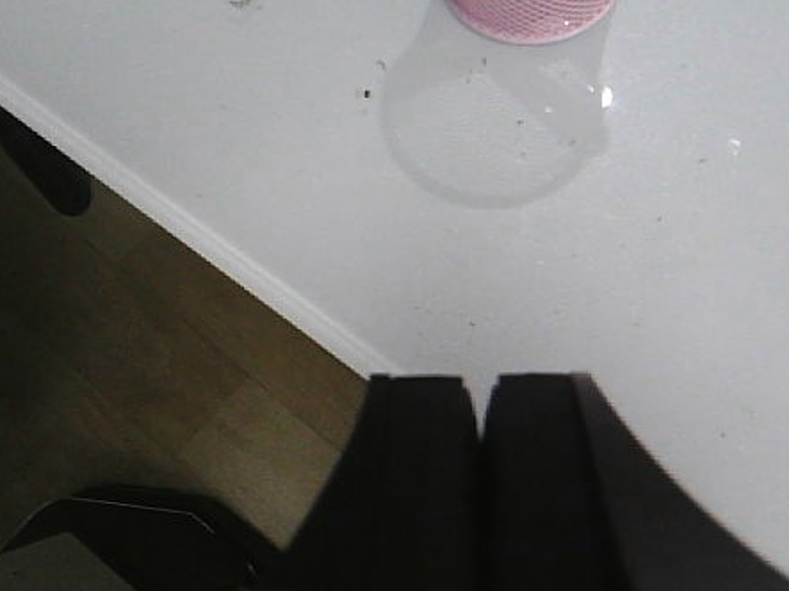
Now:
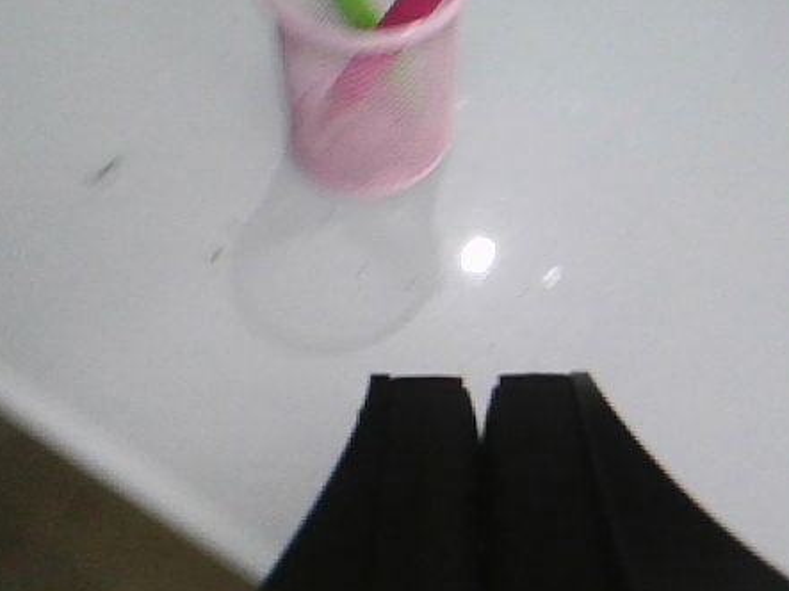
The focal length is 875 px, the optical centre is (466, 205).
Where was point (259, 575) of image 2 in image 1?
hidden
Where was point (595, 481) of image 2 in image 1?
on the gripper
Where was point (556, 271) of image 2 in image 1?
[738, 141]
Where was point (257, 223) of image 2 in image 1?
[406, 65]
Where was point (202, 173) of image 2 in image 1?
[349, 5]
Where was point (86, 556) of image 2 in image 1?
[227, 338]
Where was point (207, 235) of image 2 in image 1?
[354, 76]
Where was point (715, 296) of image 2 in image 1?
out of view
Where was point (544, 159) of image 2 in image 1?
[730, 6]
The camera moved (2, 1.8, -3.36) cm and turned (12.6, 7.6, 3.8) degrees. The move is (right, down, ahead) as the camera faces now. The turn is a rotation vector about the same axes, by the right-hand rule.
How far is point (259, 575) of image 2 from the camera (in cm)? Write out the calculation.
Match in image 1: hidden, so can't triangulate
Depth by eye ≈ 31.9 cm
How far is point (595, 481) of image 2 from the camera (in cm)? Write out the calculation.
Match in image 1: it moves with the camera, so can't triangulate
Depth by eye ≈ 9.2 cm
